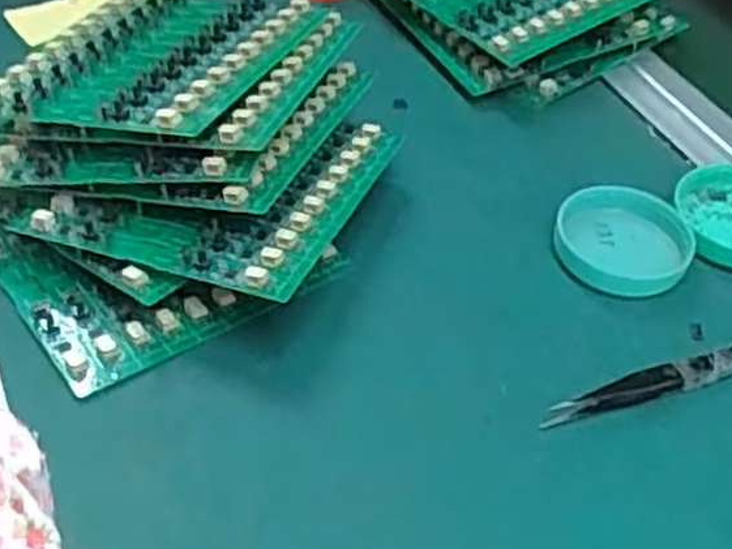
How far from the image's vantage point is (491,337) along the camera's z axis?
16.70 inches

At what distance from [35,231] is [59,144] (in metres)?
0.04

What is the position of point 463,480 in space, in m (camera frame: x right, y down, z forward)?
(0.038, 0.079, 0.370)

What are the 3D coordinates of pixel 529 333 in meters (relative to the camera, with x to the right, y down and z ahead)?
(0.073, 0.026, 0.430)

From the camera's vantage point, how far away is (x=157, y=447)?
375 mm

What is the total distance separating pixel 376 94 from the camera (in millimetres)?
523

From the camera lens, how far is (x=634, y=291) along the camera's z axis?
448 millimetres

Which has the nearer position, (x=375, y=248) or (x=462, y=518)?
(x=462, y=518)

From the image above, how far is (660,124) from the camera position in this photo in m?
0.55

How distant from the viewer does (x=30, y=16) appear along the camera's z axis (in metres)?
0.58

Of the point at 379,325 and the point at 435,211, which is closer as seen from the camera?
the point at 379,325

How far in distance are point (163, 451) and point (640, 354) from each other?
20.7 centimetres

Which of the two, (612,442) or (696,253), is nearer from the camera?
(612,442)

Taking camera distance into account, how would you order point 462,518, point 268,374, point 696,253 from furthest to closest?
point 696,253, point 268,374, point 462,518

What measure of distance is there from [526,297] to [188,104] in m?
0.18

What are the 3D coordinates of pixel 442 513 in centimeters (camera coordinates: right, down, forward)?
(2.9, 9.0, 36.0)

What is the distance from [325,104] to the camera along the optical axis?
0.47 meters

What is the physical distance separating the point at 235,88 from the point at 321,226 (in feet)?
0.24

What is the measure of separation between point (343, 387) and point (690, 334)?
16.1cm

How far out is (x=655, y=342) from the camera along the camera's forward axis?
42.6 cm

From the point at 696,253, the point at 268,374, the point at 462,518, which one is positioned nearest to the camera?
the point at 462,518

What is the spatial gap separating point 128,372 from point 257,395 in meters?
0.06

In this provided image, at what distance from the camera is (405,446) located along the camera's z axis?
378 millimetres
